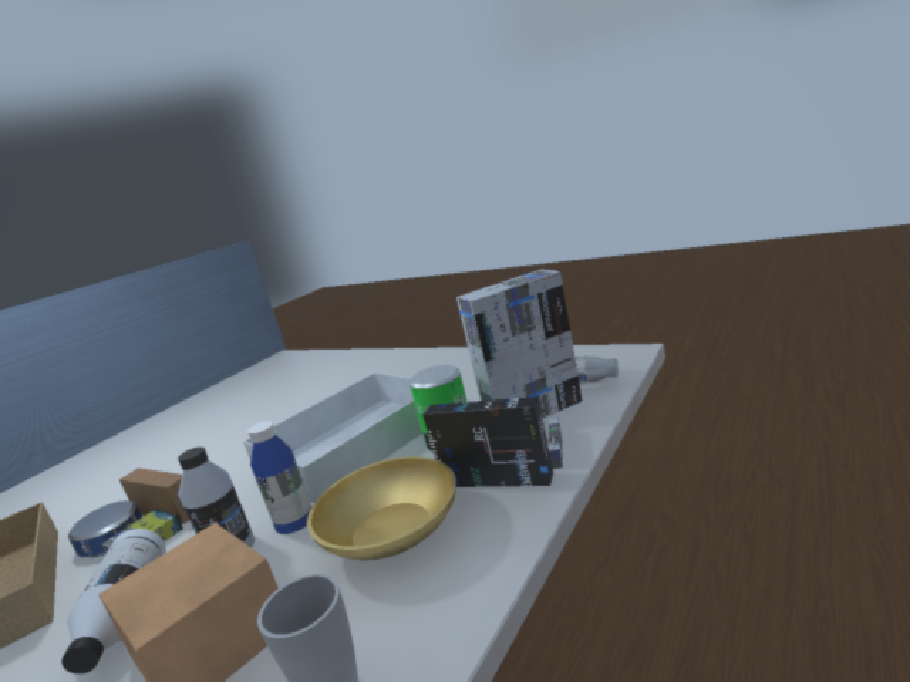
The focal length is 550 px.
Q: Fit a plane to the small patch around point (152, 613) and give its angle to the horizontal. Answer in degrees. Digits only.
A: 0
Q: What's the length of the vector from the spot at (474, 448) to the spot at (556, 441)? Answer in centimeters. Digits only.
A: 10.8
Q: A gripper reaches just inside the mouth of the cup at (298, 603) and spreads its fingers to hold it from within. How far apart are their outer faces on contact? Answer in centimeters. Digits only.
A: 5.6
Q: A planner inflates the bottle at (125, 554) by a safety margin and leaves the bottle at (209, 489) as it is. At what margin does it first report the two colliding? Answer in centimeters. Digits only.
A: 4.3
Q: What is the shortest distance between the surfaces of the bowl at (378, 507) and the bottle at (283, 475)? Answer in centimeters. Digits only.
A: 3.7
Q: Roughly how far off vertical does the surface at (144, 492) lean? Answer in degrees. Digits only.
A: 0
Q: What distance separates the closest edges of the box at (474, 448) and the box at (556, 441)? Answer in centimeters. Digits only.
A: 0.9
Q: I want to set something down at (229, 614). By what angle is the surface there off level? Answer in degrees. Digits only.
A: 90
